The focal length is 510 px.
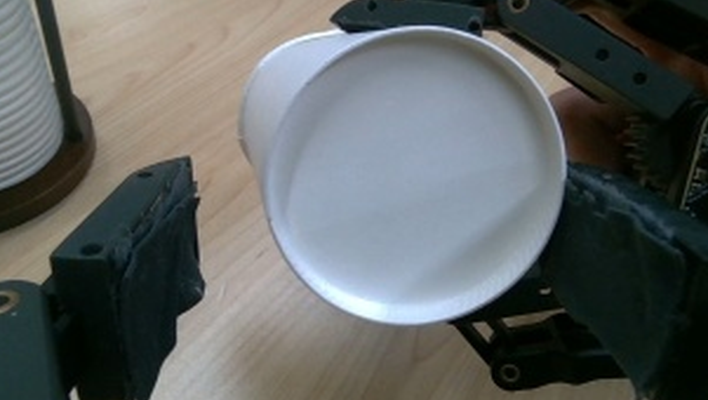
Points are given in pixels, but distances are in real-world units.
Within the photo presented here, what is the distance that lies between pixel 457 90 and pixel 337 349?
0.14 m

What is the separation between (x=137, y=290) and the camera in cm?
7.2

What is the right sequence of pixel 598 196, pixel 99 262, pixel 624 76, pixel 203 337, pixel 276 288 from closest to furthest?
pixel 99 262
pixel 598 196
pixel 624 76
pixel 203 337
pixel 276 288

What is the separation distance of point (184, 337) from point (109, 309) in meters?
0.14

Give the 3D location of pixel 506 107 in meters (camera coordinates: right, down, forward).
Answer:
(0.025, -0.015, 0.084)

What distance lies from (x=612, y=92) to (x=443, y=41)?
60 mm

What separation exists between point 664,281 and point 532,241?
2.0cm

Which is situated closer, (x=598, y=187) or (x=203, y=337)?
(x=598, y=187)

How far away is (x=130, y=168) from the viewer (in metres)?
0.25

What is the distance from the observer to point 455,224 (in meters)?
0.10

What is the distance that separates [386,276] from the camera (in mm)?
101

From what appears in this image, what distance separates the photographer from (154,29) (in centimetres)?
33.6

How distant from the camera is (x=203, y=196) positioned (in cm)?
24.7

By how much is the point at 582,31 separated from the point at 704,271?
3.14 inches

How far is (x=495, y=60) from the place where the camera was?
8.3 centimetres

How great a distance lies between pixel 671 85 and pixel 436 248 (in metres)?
0.07

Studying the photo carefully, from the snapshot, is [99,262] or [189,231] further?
[189,231]

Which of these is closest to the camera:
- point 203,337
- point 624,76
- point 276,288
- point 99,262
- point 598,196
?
point 99,262

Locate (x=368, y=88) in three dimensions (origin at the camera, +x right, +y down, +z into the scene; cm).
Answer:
(0.2, -2.0, 9.3)

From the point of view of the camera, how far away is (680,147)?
4.91 inches

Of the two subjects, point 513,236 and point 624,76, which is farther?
point 624,76

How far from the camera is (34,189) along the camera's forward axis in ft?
0.71

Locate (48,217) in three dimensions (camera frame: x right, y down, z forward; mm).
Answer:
(-138, 8, 221)
